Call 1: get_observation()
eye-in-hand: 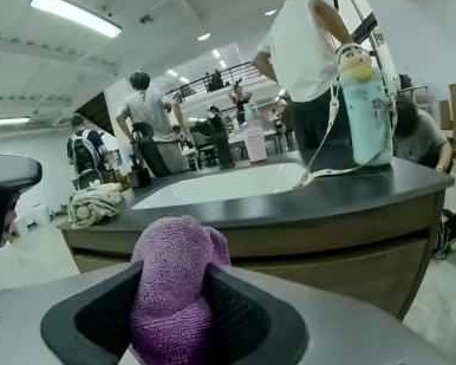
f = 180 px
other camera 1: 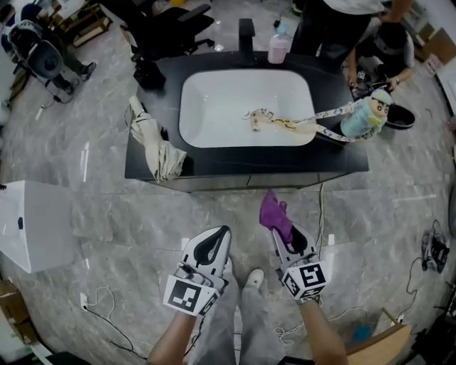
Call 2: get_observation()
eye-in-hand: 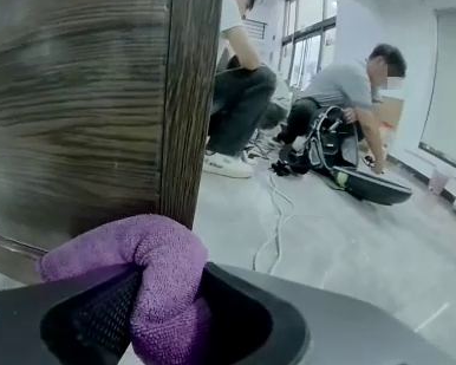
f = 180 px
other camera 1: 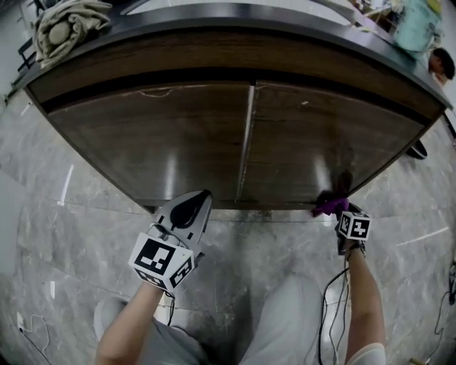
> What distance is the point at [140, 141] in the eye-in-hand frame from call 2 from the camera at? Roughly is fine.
0.1 m
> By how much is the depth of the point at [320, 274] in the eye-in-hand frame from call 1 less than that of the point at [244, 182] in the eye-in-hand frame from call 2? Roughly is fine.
0.5 m
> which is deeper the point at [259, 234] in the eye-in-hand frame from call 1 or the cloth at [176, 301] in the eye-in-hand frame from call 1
the point at [259, 234] in the eye-in-hand frame from call 1
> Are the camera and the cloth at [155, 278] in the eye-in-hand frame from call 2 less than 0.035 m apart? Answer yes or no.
no
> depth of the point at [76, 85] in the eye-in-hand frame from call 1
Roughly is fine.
2.5 m
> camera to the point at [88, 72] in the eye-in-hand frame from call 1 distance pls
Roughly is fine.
2.3 m
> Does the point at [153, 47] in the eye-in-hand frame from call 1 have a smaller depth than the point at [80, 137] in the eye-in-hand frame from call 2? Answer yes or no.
no
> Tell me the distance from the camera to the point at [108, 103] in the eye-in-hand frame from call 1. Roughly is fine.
3.0 m
